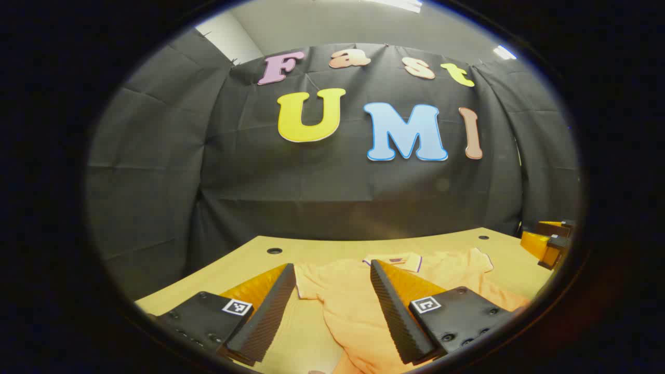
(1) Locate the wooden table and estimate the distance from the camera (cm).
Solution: (250, 265), 45 cm
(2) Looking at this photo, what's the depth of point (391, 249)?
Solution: 57 cm
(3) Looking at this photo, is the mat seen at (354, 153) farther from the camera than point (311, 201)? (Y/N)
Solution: Not visible
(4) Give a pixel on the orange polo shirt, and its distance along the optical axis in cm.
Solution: (353, 301), 29 cm
